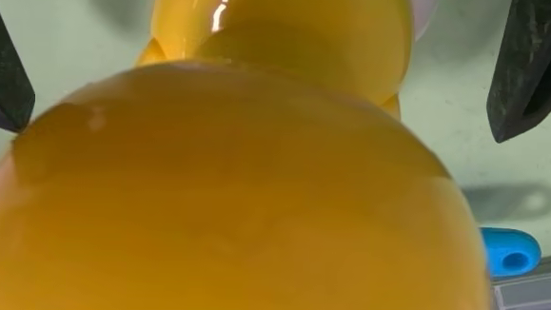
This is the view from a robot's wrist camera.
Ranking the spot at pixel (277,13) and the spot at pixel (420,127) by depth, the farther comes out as the spot at pixel (420,127).
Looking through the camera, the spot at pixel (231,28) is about 3.2 inches away.
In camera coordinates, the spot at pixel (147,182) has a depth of 1.7 inches.
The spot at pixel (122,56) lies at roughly 5.9 inches from the camera.
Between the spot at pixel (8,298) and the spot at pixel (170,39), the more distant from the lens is the spot at pixel (170,39).
